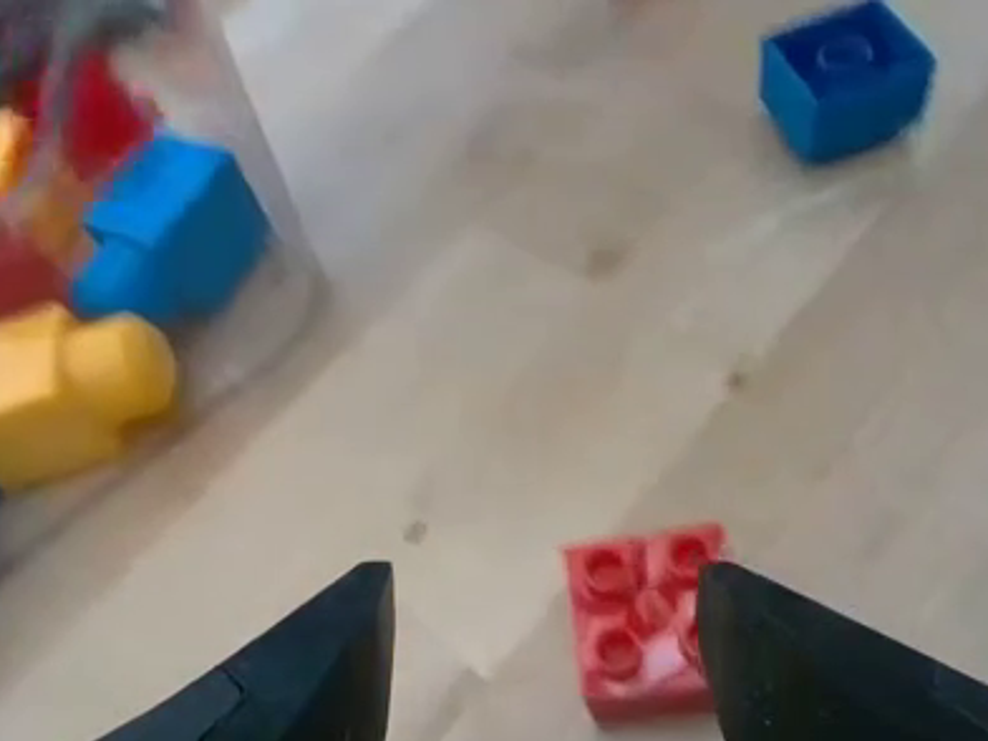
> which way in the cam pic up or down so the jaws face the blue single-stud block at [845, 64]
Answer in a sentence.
The answer is up.
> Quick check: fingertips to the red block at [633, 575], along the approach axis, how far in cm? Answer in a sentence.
That'd be 4.7 cm.
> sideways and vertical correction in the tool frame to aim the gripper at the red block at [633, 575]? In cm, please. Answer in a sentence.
It's 2.3 cm to the right and 2.1 cm down.
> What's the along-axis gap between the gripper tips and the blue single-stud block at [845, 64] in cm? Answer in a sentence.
I'd say 13.9 cm.
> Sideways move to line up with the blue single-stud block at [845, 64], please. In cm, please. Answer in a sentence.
That's 8.9 cm to the right.
